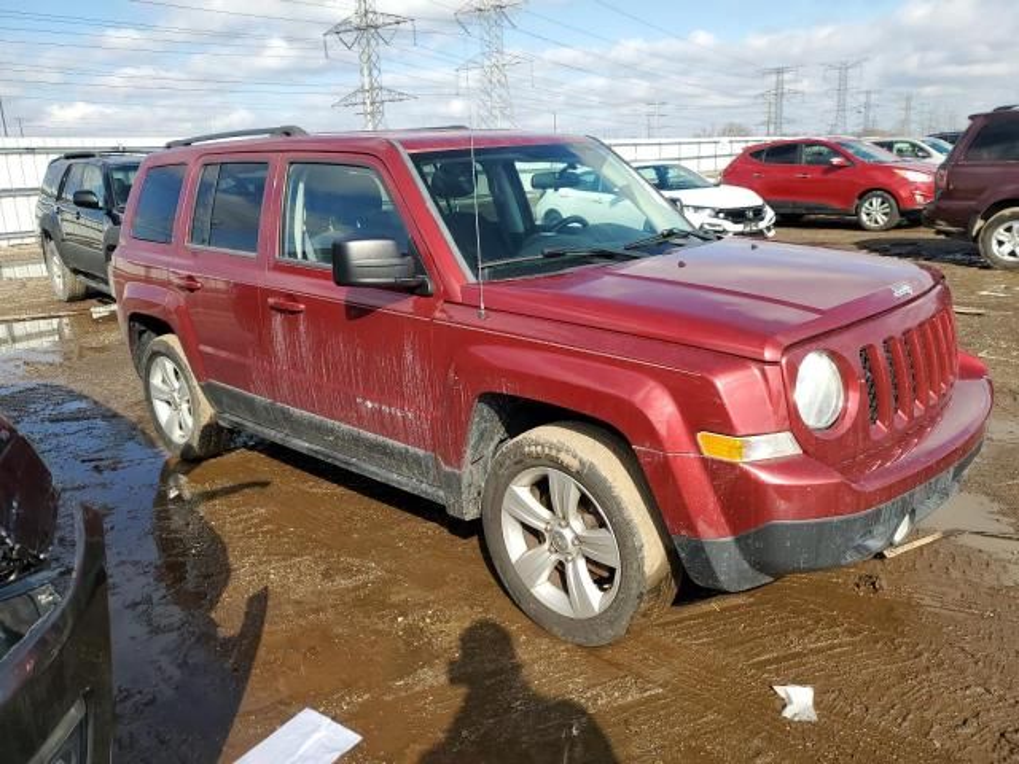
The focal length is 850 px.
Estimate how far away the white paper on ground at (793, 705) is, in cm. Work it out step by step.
Edges: (773, 689), (814, 689)
Actual size ≈ 14.0 cm
Apparent size = 814 - 773 = 41 px
Distance = focal length * actual size / apparent size = 850 * 14.0 / 41 = 290.2 cm
